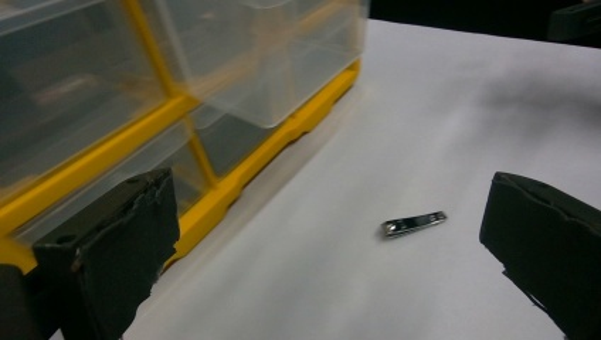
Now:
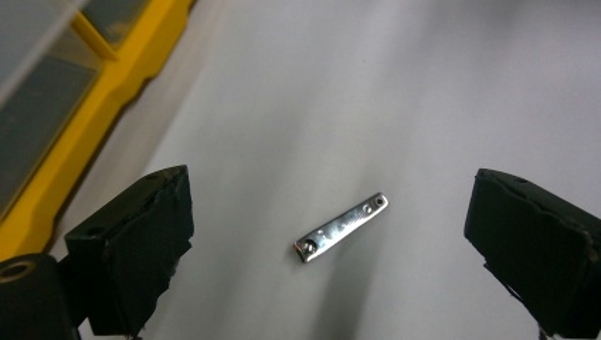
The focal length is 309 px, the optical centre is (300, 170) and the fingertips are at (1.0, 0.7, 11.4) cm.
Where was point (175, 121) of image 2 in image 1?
[315, 156]
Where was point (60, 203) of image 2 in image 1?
[246, 181]
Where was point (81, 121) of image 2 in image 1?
[269, 142]
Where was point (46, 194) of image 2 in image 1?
[244, 172]
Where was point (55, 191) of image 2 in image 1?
[248, 173]
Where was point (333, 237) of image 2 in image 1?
[408, 226]
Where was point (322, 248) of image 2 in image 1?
[400, 230]
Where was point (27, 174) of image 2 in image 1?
[240, 160]
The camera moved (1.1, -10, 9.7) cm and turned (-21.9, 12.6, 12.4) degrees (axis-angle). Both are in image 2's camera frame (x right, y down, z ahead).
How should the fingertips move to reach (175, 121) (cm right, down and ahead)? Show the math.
Match in image 1: (315, 156)
Lens distortion: small
Without the rotation = (315, 156) rotated by (21.9, -12.6, -12.4) degrees = (226, 33)
Shift in y = 33 - 121 = -88 px
Pixels from centre = 33 - 170 = -137 px
Depth = (focal length * move down - pixels from centre * move ahead) / shift = (309 * (-10) - (-137) * 9.7) / (-88) = (-3090 - (-1328.9)) / (-88) = -1761.1 / (-88) = 20.0 cm
Right of the camera = (x - centre x) * depth / focal length = (175 - 300) * 20.0 / 309 = -8.1 cm
Down from the camera = (y - centre y) * depth / focal length = (121 - 170) * 20.0 / 309 = -3.2 cm
From the fingertips = (right, down, depth) - fingertips = (-8.1, -3.2, 20.0) - (1.0, 0.7, 11.4) = (-9.1, -3.9, 8.6) cm
Between the fingers? no
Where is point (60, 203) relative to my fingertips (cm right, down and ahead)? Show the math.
Match in image 1: (246, 181)
Lens distortion: small
Without the rotation = (246, 181) rotated by (21.9, -12.6, -12.4) degrees = (157, 77)
Shift in y = 77 - 203 = -126 px
Pixels from centre = 77 - 170 = -93 px
Depth = (focal length * move down - pixels from centre * move ahead) / shift = (309 * (-10) - (-93) * 9.7) / (-126) = (-3090 - (-902.1)) / (-126) = -2187.9 / (-126) = 17.4 cm
Right of the camera ~ -13.7 cm
Down from the camera ~ 1.9 cm
From the fingertips = (right, down, depth) - fingertips = (-13.7, 1.9, 17.4) - (1.0, 0.7, 11.4) = (-14.7, 1.2, 6.0) cm
Between the fingers? no
